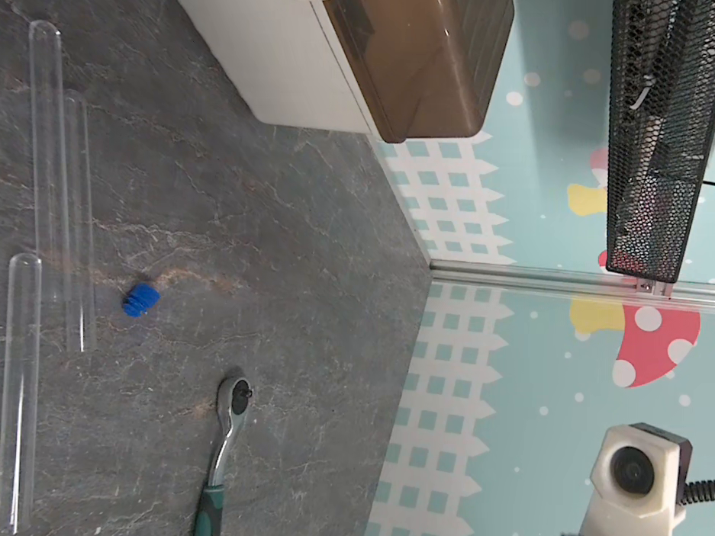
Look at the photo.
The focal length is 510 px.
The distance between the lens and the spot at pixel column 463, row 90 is 15.2 inches.
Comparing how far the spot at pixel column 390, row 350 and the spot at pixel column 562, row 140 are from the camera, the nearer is the spot at pixel column 562, row 140.
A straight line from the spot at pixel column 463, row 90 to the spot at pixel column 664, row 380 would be 25.2 inches long.
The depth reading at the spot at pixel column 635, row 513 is 8.0 inches.
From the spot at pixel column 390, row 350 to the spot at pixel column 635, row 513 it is 24.5 inches.
